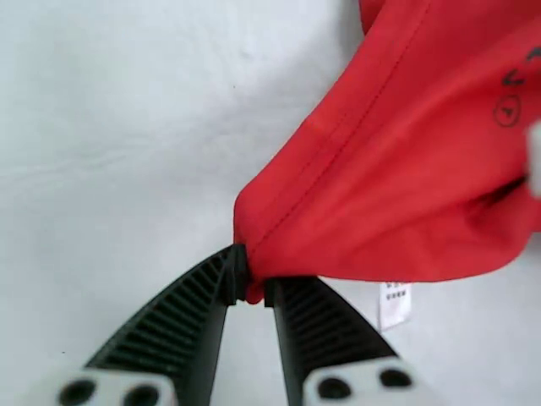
How long would a straight line from the surface at column 79, row 244 to the white label at column 393, row 303 be?
A. 849 millimeters B. 516 millimeters C. 314 millimeters D. 191 millimeters
D.
Is the white label at column 393, row 303 nearer the camera than the surface at column 285, row 259, or is it the reverse?
A. the white label at column 393, row 303 B. the surface at column 285, row 259
B.
Range to the surface at column 522, row 353?
A. 194 millimeters B. 124 millimeters
A.
Is the surface at column 35, row 41 more distant from the camera than 310 millimeters?
A. Yes B. No
B.
need distance the surface at column 285, row 259 to the surface at column 101, row 94
A. 345 millimeters B. 164 millimeters
B.
Camera-to-surface at column 101, row 94 range?
A. 150 millimeters B. 223 millimeters
B.
Range to the surface at column 67, row 210?
A. 239 millimeters B. 123 millimeters
A.
